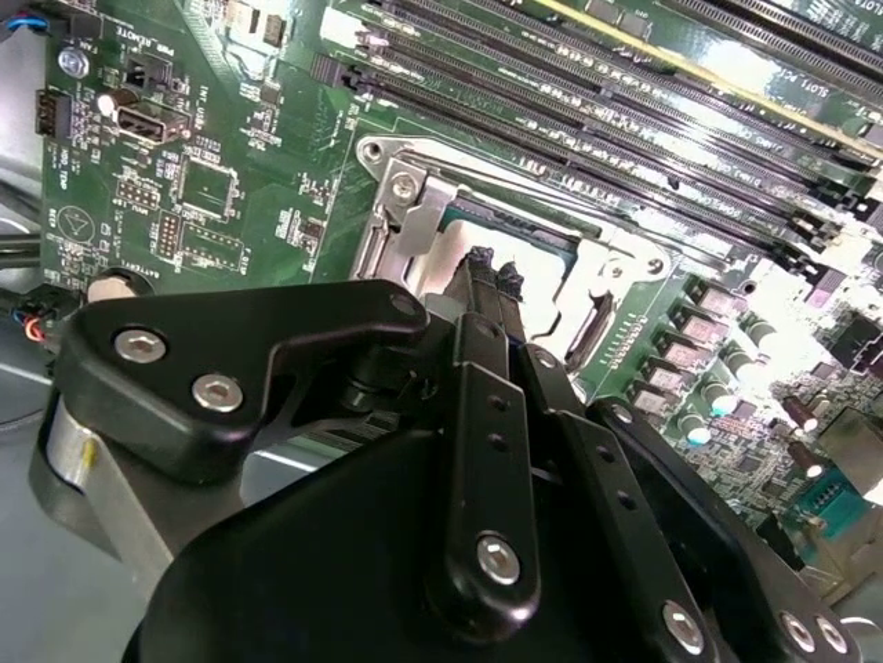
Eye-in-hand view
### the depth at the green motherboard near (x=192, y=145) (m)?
0.164 m

